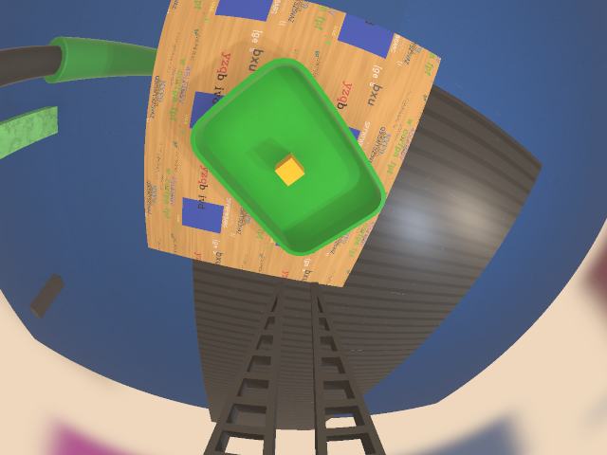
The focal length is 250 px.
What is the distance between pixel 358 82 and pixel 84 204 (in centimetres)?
176.5

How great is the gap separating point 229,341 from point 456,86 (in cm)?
149.0

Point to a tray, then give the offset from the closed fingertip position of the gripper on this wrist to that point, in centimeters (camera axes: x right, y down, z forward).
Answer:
[280, 132], offset (-3.0, -17.3, 18.8)

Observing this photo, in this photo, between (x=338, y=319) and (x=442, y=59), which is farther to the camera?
(x=442, y=59)

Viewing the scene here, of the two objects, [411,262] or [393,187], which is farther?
[411,262]

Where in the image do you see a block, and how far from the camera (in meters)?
[289, 169], 0.336 meters

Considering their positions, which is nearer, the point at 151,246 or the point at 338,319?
the point at 151,246

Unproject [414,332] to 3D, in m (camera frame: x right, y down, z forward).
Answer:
(0.338, 0.317, 0.645)

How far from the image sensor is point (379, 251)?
0.466 meters

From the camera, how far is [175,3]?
214mm

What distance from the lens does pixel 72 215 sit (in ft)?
3.956

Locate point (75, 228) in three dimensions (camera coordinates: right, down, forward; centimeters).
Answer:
(-168.8, 1.1, 126.3)

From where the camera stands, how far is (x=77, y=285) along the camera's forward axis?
157.1 centimetres

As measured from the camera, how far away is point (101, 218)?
124.0cm

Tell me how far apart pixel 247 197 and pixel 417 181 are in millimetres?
288

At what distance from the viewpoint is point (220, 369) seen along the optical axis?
0.712m

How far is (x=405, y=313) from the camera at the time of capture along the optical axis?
585mm

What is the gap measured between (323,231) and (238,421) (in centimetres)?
145.3

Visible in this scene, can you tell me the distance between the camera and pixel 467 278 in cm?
53.6
